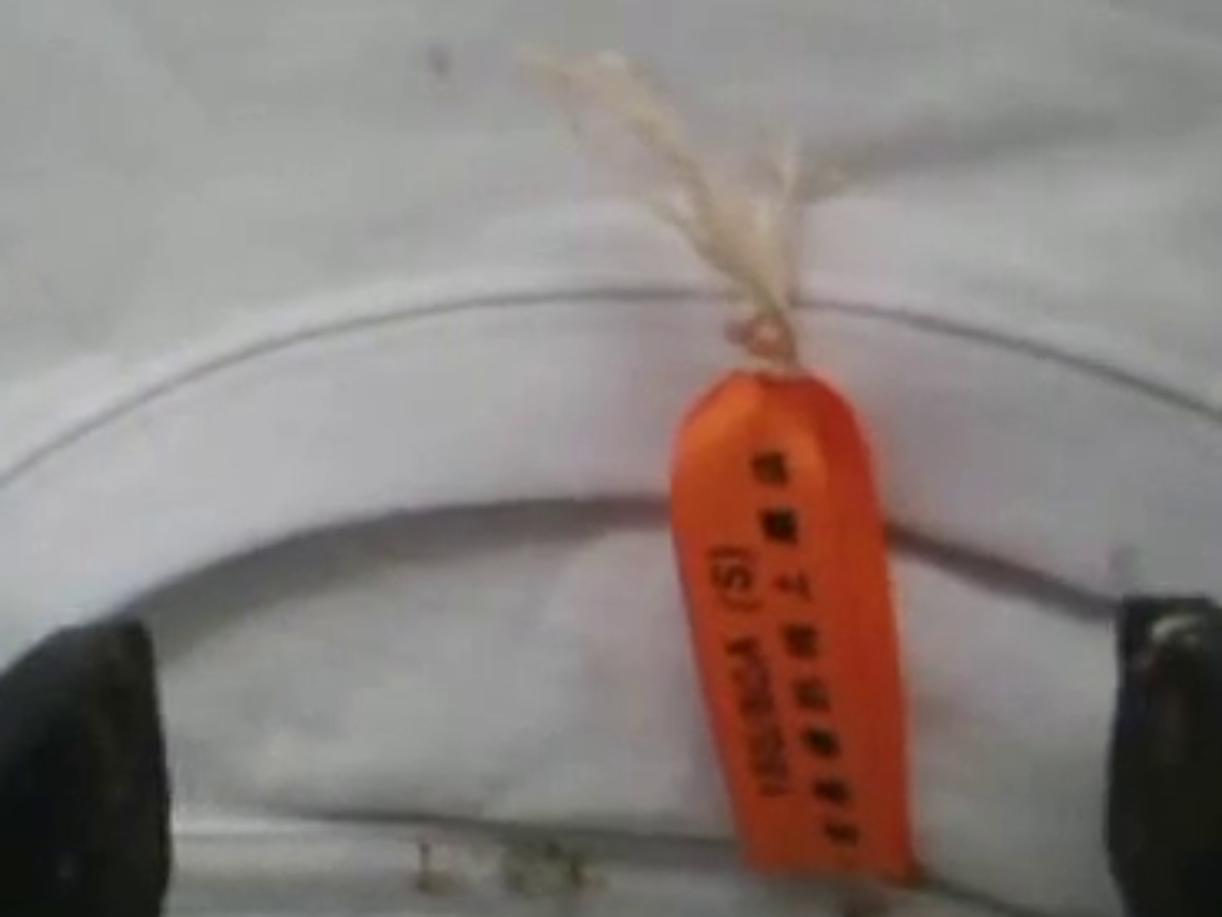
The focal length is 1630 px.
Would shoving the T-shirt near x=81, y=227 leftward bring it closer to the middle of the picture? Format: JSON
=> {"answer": "no"}
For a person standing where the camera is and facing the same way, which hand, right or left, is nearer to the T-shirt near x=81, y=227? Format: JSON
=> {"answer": "left"}
